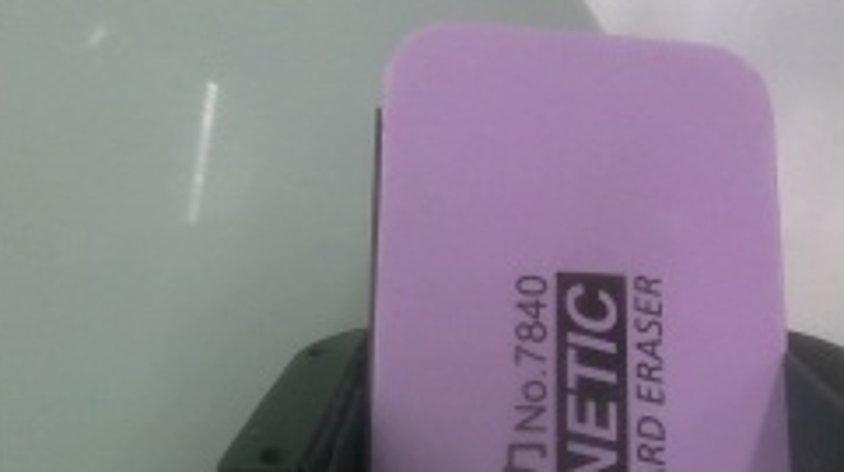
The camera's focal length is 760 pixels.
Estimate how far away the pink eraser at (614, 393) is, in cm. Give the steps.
Physical size ≈ 4.4 cm
Endpoints: (372, 393), (782, 393)
Size in the image = 782 − 372 = 410 px
Depth = focal length × physical size ÷ size in the image = 760 × 4.4 ÷ 410 = 8.2 cm
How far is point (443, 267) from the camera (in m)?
0.080
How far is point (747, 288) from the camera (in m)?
0.084
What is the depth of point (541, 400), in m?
0.079
